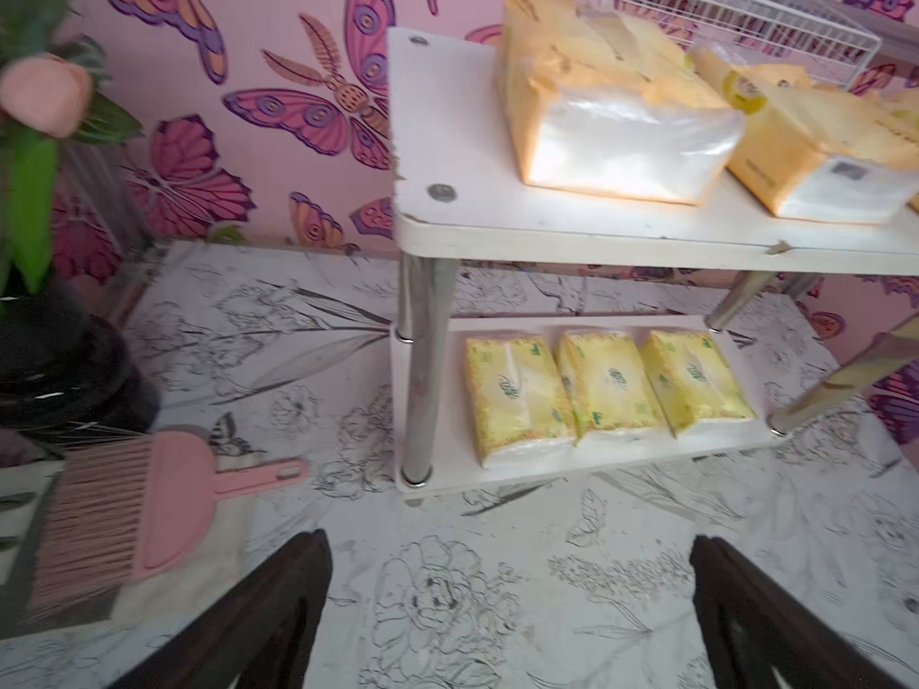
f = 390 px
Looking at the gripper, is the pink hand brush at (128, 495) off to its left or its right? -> That's left.
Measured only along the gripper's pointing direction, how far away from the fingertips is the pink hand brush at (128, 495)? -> Around 18.5 centimeters forward.
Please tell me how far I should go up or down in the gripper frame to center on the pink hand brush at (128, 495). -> Move 18.5 centimeters down.
